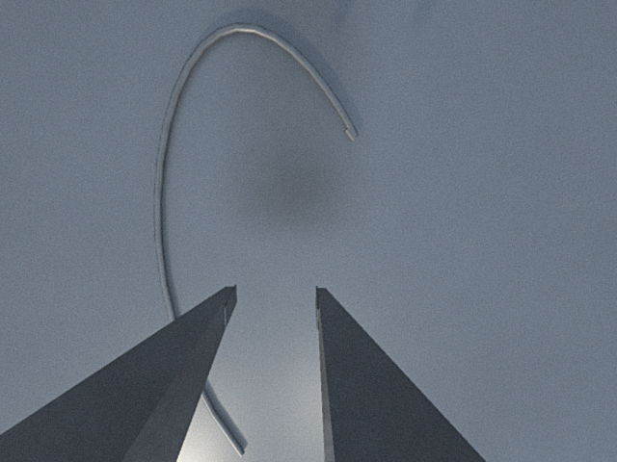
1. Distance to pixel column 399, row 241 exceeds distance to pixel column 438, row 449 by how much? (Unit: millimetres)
122 millimetres
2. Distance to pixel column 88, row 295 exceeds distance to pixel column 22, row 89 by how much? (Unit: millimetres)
26 millimetres
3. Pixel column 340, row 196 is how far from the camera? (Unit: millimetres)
167 millimetres
